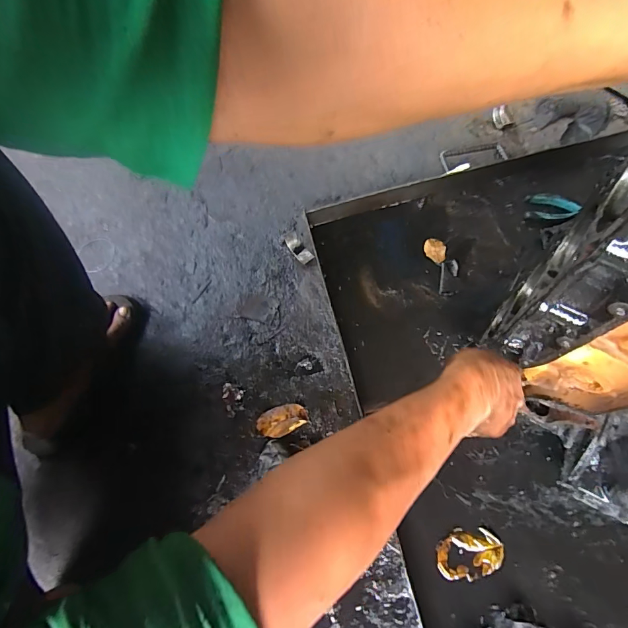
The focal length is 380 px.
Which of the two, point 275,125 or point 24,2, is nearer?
point 24,2

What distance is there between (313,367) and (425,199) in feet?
1.308

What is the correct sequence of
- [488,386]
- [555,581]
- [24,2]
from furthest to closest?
[555,581], [488,386], [24,2]

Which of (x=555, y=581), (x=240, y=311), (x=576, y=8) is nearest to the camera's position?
(x=576, y=8)

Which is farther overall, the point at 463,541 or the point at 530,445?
the point at 530,445

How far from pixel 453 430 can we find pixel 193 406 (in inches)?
18.97

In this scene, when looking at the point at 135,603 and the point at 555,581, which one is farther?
the point at 555,581

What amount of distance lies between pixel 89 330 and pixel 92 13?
65.0cm

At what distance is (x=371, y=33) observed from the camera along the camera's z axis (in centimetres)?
13.6

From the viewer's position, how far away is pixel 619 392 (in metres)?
0.420

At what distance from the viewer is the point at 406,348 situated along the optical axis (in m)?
0.637

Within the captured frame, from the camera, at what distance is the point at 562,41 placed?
0.514ft

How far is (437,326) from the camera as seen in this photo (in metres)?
0.644

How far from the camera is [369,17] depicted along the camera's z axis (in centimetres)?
13.2

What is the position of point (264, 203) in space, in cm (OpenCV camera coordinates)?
(-10.2, -22.6, 77.3)

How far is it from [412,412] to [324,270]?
458mm

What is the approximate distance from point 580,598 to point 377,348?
1.385 ft

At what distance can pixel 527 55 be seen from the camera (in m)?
0.156

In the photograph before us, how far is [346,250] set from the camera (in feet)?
2.392

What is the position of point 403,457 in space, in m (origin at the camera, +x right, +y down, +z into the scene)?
(0.060, 0.095, 0.252)

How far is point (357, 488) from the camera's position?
225 mm

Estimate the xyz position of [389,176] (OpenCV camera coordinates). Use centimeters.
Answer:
(15.8, -28.7, 78.8)

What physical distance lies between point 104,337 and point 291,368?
336 millimetres
